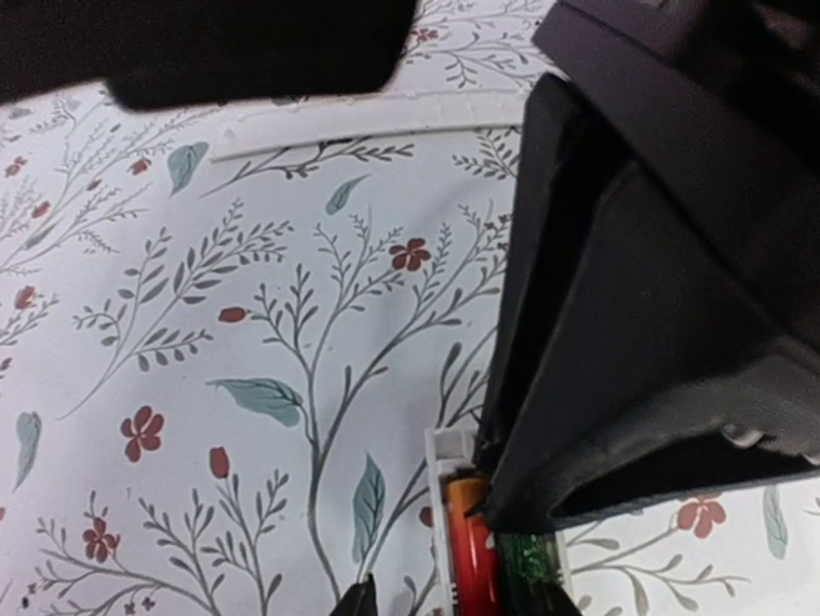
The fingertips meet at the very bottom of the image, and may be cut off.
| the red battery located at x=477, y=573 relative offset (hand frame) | Right 4 millimetres, up 1 millimetre, forward 8 millimetres. |
